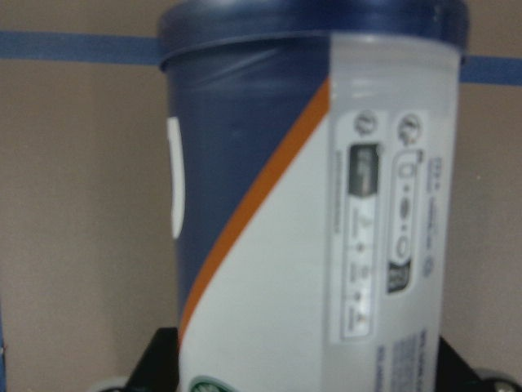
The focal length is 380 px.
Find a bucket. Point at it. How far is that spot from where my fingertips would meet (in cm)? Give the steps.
Where the fingertips would meet: pixel (290, 333), depth ≈ 16.0 cm
Bucket: pixel (310, 205), depth ≈ 7.2 cm
Ahead = object depth - fingertip depth = 7.2 - 16.0 = -8.8 cm
Right of the fingertips ≈ -0.3 cm
Down from the fingertips ≈ -5.6 cm
Distance = √(ahead² + right² + down²) = √((-8.8)² + (-0.3)² + (-5.6)²) = 10.4 cm
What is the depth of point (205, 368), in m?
0.09
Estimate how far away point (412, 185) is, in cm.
7.4
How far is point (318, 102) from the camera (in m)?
0.07
